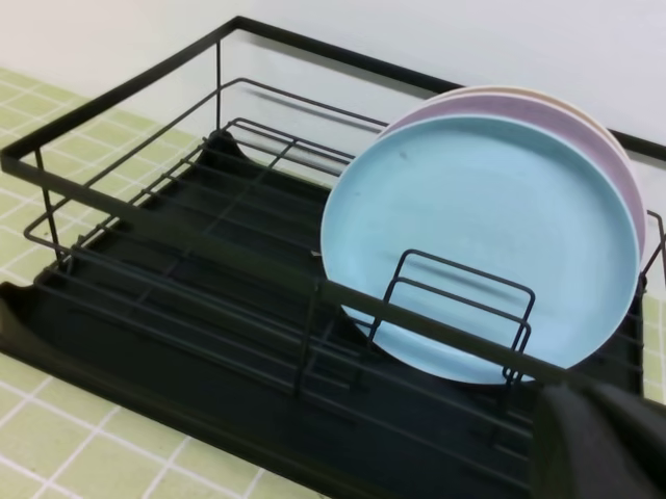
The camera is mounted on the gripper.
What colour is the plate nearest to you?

The nearest plate is light blue.

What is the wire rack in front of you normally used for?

It is normally used for holding dishes while they drain and dry.

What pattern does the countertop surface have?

It has a grid pattern of square tiles separated by pale lines.

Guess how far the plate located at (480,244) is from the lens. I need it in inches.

16 inches.

